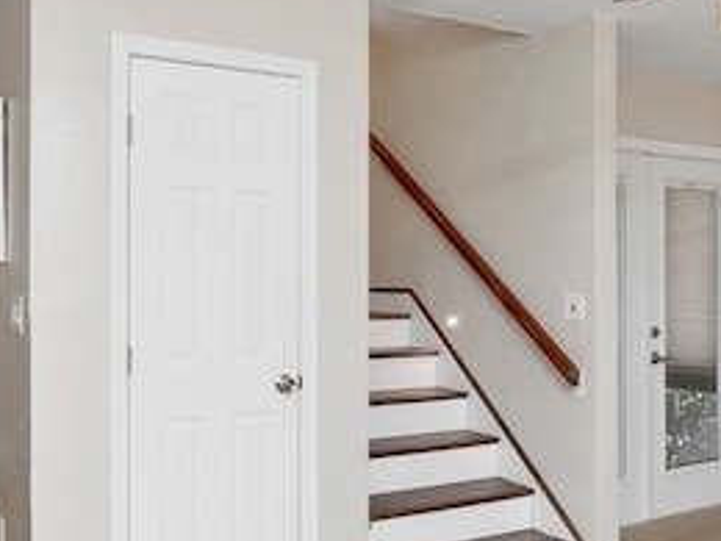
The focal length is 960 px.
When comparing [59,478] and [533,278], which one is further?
[533,278]

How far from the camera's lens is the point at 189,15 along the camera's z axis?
349 centimetres

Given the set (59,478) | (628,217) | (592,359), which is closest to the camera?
(59,478)

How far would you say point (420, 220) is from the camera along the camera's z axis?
17.1 ft

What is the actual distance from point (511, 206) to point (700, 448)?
6.32 feet

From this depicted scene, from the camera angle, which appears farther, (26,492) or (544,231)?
(544,231)

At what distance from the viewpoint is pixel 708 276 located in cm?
524

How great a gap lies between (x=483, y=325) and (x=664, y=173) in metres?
1.41

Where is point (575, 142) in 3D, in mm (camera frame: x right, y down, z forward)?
(937, -557, 4096)

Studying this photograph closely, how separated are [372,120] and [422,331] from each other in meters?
1.42

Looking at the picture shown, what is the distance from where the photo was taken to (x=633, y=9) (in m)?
3.86

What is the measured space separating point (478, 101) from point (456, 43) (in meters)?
0.36

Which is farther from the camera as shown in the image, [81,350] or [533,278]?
[533,278]

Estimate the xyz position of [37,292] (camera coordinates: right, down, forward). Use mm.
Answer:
(-978, 70, 3323)

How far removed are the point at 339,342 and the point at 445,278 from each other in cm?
136

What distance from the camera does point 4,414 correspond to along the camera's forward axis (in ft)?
12.4

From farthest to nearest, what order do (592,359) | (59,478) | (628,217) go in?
(628,217) → (592,359) → (59,478)

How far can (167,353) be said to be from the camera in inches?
138

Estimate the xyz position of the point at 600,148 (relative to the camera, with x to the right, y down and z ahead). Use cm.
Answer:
(102, -52, 399)

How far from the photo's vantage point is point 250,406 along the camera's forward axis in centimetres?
363

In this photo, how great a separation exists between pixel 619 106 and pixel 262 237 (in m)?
2.31

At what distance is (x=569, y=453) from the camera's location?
4.11 m

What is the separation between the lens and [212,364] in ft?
11.7
